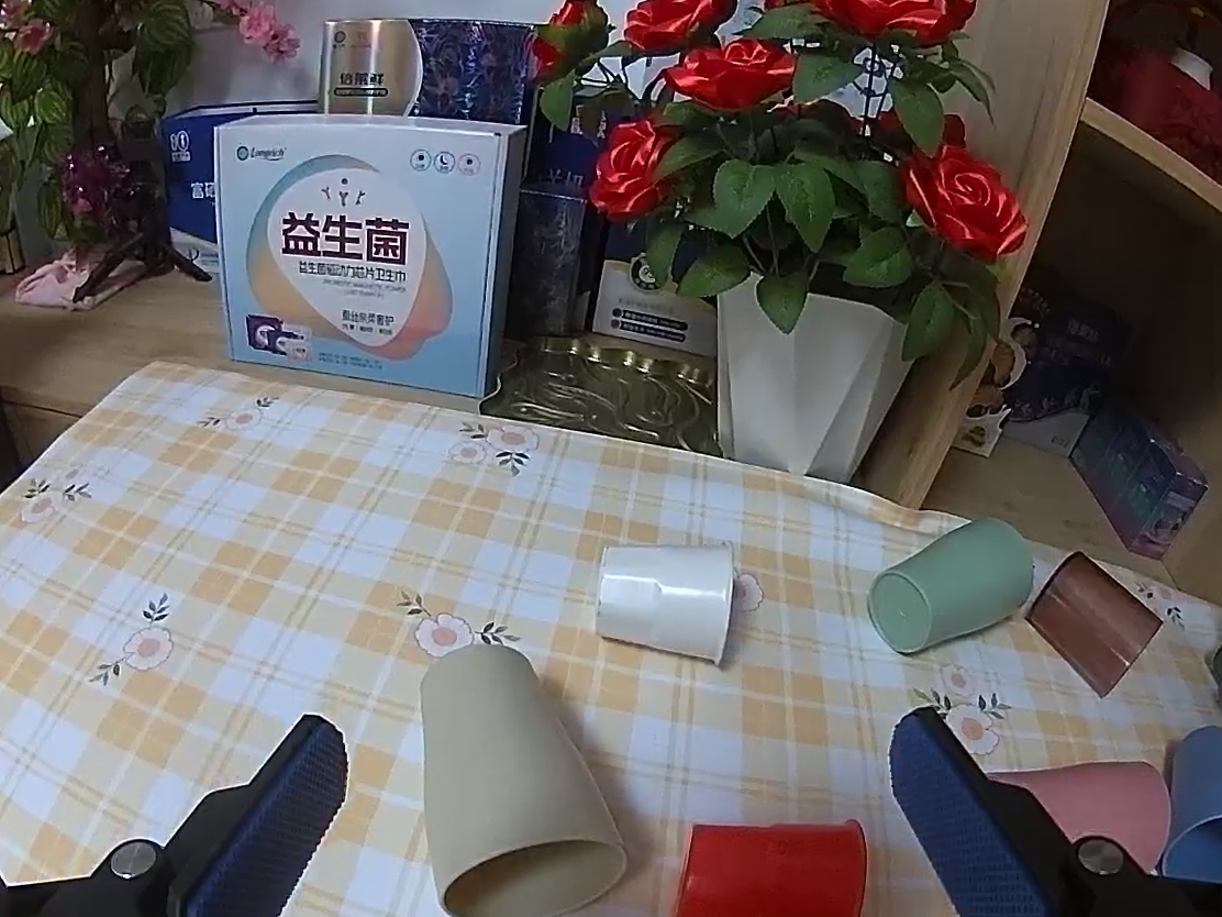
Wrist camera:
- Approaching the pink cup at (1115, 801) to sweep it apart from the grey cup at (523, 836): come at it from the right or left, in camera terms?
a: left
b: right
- a: left
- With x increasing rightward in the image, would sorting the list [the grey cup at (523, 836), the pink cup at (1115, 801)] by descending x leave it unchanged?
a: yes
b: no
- b: no
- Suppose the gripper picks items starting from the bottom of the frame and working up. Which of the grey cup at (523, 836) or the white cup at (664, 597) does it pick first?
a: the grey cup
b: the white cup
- a: the grey cup
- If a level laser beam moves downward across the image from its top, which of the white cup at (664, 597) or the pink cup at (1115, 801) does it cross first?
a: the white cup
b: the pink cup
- a: the white cup
